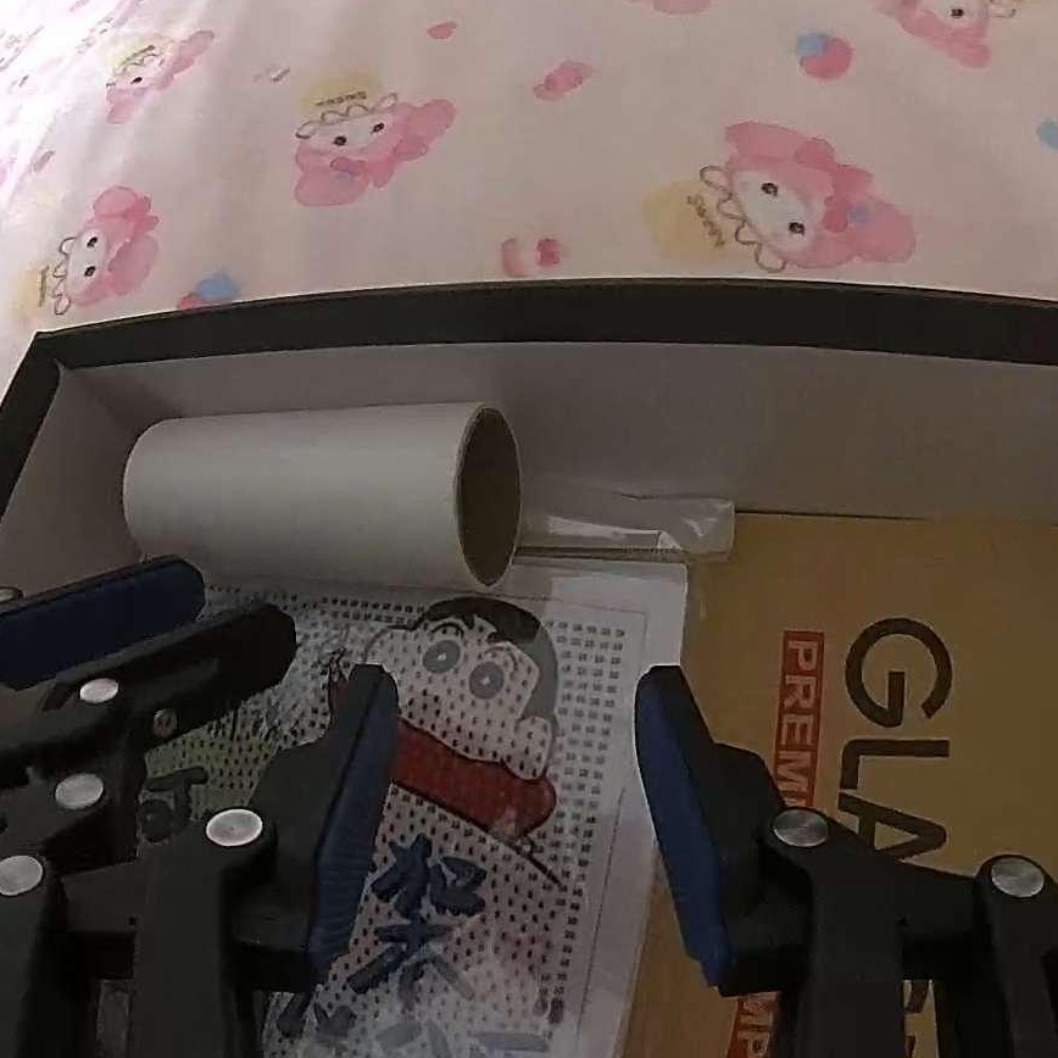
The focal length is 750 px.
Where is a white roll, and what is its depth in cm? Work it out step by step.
Pixel: (306, 486)
Edge pixels: (321, 411), (321, 584)
Size in pixels = 584 - 411 = 173 px
Physical size ≈ 4.1 cm
Distance from the camera = focal length * physical size / size in pixels = 750 * 4.1 / 173 = 17.8 cm
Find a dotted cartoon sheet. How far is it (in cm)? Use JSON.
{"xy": [474, 875], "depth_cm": 15.0}
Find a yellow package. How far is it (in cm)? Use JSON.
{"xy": [903, 631], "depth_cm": 16.9}
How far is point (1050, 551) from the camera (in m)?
0.165
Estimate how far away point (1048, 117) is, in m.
0.212
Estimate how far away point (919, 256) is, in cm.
22.7
